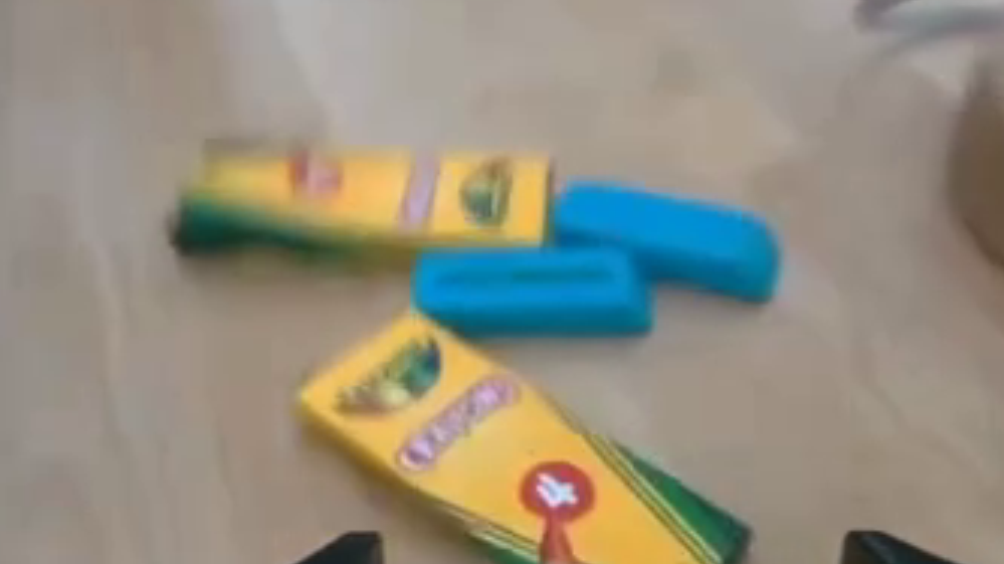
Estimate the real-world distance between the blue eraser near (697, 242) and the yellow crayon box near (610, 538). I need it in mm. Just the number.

93

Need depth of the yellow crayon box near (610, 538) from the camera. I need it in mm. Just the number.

190

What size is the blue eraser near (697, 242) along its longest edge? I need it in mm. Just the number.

59

